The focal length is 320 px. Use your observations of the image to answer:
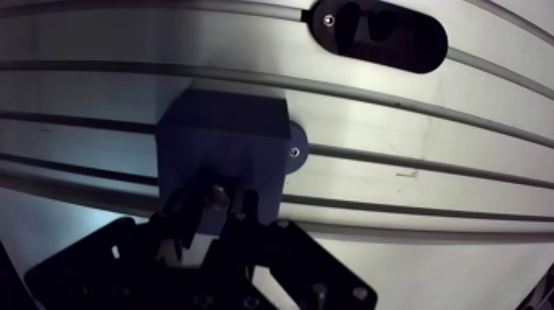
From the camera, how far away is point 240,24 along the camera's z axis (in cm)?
20.1

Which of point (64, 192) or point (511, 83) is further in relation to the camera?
point (64, 192)

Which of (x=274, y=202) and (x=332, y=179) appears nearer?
(x=274, y=202)

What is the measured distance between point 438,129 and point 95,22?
0.943 ft

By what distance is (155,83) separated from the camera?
0.220 metres

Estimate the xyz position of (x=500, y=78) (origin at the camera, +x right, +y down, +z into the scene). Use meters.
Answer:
(0.196, -0.073, 0.214)

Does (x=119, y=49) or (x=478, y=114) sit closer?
(x=119, y=49)

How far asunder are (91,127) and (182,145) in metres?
0.128

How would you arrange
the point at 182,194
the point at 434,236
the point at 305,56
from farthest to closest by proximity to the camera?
the point at 434,236
the point at 305,56
the point at 182,194

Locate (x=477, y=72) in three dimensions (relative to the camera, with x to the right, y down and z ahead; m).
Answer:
(0.168, -0.075, 0.213)

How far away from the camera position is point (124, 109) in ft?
0.749

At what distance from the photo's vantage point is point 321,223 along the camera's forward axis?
0.286 meters

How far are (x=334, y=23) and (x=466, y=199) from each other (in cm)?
21.7

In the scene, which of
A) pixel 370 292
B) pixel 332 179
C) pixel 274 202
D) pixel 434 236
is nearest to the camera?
pixel 370 292

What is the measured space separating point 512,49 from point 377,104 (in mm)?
139

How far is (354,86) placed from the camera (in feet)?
0.730

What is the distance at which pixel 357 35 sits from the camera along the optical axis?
0.195m

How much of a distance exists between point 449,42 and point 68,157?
34.0cm

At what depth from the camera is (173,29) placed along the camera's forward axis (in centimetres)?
20.1

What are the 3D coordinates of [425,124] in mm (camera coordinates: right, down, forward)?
(125, -32, 237)

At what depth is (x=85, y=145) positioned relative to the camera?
243 mm

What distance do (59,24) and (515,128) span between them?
1.372 feet

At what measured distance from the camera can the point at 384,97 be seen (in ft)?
0.767
